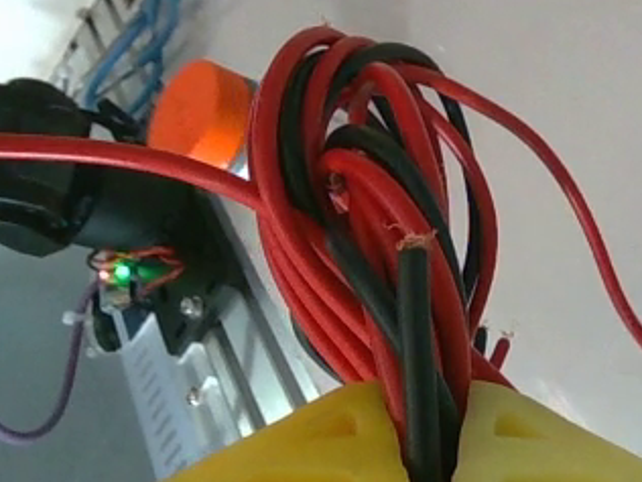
Input: As seen in the photo, which lies farther from the camera: the point at 578,222 or the point at 535,415?
Output: the point at 578,222
Input: Based on this photo, what's the distance between the point at 395,98 and the point at 376,96?
Output: 0.5cm
Input: How far does the camera sit from the point at 376,96?
Output: 11.2cm
Input: The point at 364,269 and the point at 464,43: which is further from the camera?
Output: the point at 464,43
Input: Which would the camera see as farther away: the point at 395,98 or the point at 196,74?
Output: the point at 196,74
Input: need distance the point at 578,222 to the point at 535,415
Output: 24.2cm
